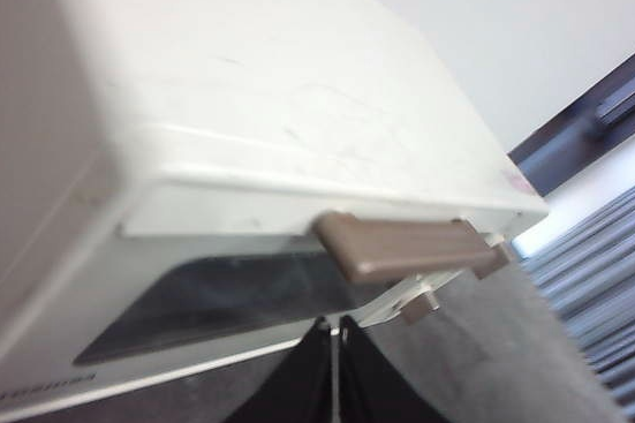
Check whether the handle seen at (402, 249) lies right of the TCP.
yes
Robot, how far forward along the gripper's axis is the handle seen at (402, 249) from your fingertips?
0.076 m
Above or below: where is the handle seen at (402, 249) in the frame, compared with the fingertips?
above
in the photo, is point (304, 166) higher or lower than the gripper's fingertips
higher
